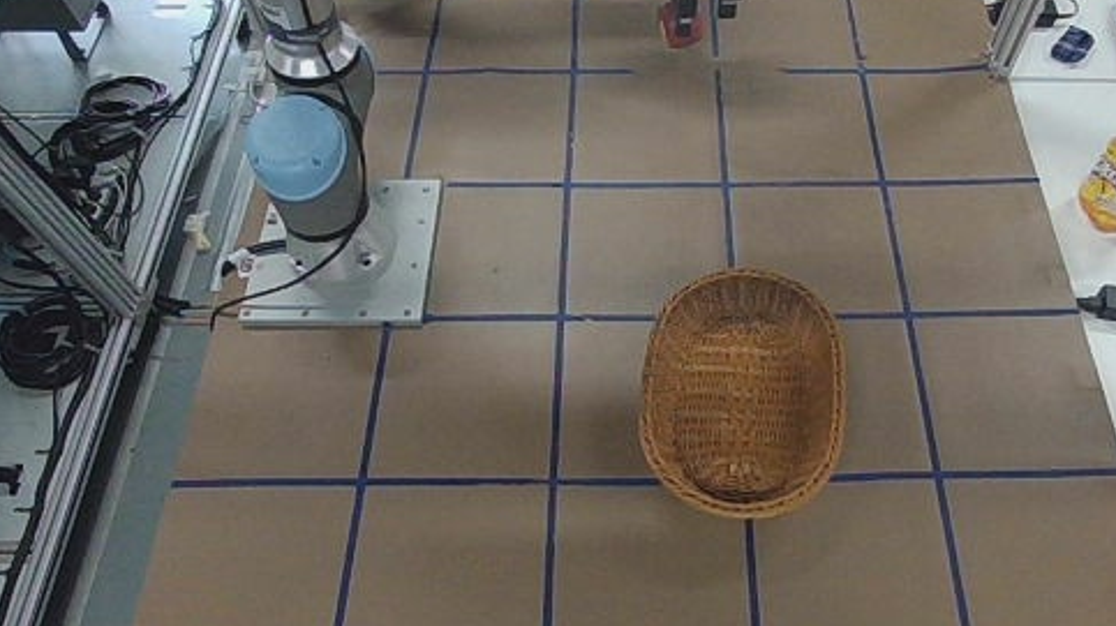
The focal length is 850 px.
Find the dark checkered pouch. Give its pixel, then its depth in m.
(1073, 45), 1.521 m
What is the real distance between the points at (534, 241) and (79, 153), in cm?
161.0
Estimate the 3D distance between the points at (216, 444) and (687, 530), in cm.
60.9
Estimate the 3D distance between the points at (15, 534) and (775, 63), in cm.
172.4
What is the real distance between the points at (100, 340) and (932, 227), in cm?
178.7
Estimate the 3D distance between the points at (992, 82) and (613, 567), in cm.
100.4
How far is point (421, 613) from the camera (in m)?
0.986
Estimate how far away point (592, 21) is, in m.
1.486
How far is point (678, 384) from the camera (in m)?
1.108
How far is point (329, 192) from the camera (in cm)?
105.7
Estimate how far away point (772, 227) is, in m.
1.257
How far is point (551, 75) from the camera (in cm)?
141.6
